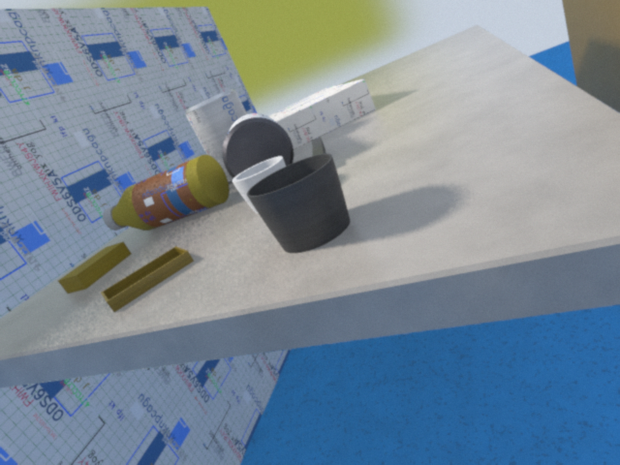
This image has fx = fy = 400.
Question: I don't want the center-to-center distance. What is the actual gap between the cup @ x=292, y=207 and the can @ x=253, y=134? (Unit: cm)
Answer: roughly 15.1 centimetres

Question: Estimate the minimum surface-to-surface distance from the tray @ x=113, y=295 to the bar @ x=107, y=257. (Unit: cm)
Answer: roughly 8.1 centimetres

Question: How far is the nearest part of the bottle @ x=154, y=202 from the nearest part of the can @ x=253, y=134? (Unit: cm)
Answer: roughly 1.1 centimetres

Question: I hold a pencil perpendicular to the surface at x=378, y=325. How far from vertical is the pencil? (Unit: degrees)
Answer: roughly 90°

